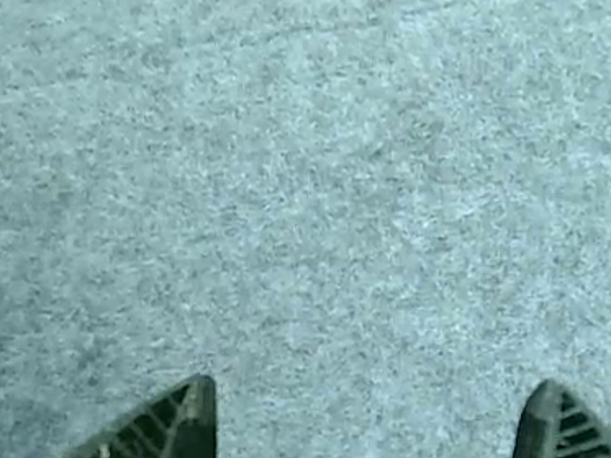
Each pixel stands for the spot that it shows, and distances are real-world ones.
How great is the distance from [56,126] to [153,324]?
6.9 cm

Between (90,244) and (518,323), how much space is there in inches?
5.24

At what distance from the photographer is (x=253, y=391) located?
203 millimetres

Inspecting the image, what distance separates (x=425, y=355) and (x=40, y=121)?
0.136 metres

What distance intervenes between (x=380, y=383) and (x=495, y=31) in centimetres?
15.1

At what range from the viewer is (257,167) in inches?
9.24

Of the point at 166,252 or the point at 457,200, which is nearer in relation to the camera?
the point at 166,252

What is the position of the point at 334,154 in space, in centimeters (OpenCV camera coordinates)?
(1.0, -2.5, 24.5)

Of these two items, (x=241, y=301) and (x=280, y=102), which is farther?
(x=280, y=102)

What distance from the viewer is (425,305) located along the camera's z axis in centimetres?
22.9

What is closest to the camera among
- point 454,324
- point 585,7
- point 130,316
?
point 130,316

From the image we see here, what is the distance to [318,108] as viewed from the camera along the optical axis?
0.251 metres

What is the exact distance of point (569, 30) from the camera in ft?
0.987

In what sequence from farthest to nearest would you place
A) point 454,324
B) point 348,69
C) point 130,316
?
point 348,69 → point 454,324 → point 130,316

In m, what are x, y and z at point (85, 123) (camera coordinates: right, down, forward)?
(-0.067, -0.032, 0.225)

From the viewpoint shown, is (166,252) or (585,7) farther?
(585,7)

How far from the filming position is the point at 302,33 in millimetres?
264

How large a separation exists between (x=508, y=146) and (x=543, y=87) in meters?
0.034

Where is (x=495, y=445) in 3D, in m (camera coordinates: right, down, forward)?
(0.054, 0.062, 0.214)

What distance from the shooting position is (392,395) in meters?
0.213

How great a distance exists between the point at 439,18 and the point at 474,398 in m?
0.145

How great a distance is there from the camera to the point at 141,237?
0.701 feet

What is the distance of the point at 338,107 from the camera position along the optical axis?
0.254m
